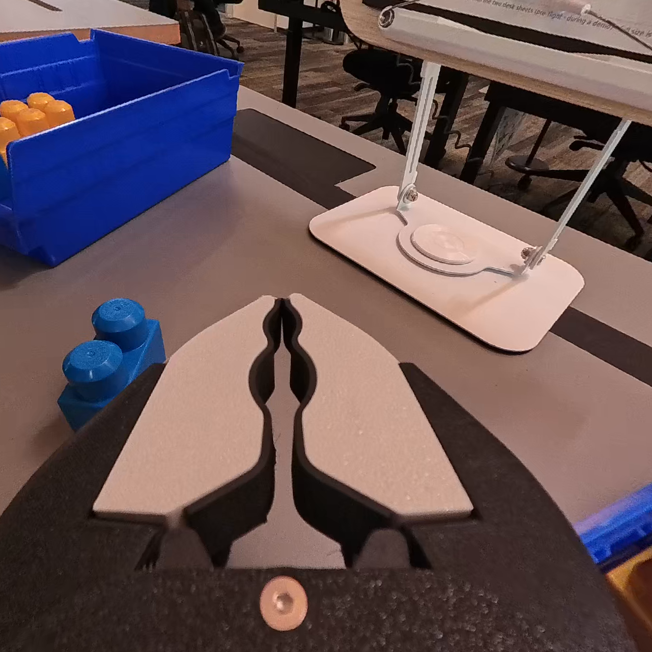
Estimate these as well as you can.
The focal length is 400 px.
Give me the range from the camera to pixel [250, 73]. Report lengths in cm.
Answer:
In this image, the depth of pixel [250, 73] is roughly 334.4 cm.
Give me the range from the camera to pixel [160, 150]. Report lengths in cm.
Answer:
In this image, the depth of pixel [160, 150] is roughly 34.9 cm.
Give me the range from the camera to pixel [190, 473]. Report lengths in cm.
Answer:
In this image, the depth of pixel [190, 473] is roughly 6.7 cm.
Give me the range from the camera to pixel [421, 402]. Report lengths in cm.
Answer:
In this image, the depth of pixel [421, 402] is roughly 8.8 cm.
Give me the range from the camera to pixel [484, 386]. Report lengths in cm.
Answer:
In this image, the depth of pixel [484, 386] is roughly 28.4 cm.
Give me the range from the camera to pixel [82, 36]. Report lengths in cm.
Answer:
In this image, the depth of pixel [82, 36] is roughly 60.6 cm.
